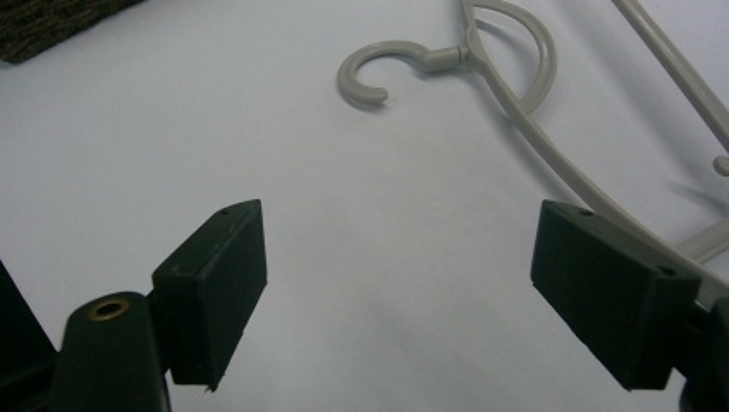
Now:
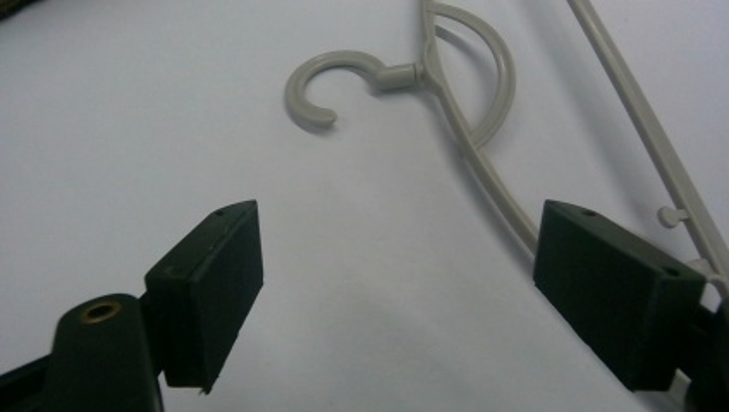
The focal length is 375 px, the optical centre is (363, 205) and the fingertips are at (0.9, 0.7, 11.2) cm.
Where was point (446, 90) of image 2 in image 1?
[490, 66]
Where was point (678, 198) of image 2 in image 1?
out of view
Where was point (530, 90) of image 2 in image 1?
[571, 67]
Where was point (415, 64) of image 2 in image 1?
[459, 46]
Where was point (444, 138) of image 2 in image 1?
[491, 111]
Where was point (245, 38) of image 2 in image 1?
[297, 34]
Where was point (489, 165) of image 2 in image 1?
[539, 128]
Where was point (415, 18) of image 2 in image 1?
[455, 11]
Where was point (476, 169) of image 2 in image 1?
[526, 134]
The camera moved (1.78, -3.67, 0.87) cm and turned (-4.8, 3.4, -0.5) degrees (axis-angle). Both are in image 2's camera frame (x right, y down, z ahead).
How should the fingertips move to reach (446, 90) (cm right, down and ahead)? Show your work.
In image 1: (490, 66)
Lens distortion: small
With the camera's turn undone = (490, 66) rotated by (4.8, -3.4, 0.5) degrees = (471, 33)
Parallax in y = 33 - 90 = -57 px
Pixels from centre = 33 - 205 = -172 px
Depth = (focal length * move down - pixels from centre * move ahead) / parallax = (375 * (-3.67) - (-172) * 0.87) / (-57) = (-1376.25 - (-149.64)) / (-57) = -1226.61 / (-57) = 21.5 cm
Right of the camera = (x - centre x) * depth / focal length = (446 - 363) * 21.5 / 375 = 4.8 cm
Down from the camera = (y - centre y) * depth / focal length = (90 - 205) * 21.5 / 375 = -6.6 cm
From the fingertips = (right, down, depth) - fingertips = (4.8, -6.6, 21.5) - (0.9, 0.7, 11.2) = (3.9, -7.3, 10.3) cm
Is that point where the fingertips would close? no
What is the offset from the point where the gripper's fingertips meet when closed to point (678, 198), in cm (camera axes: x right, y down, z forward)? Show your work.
In image 1: out of view, so can't triangulate
Depth ≈ 19.1 cm
Right of the camera ≈ 16.2 cm
Down from the camera ≈ -0.4 cm
From the fingertips = (right, down, depth) - fingertips = (16.2, -0.4, 19.1) - (0.9, 0.7, 11.2) = (15.3, -1.1, 7.9) cm
Is that point where the fingertips would close? no
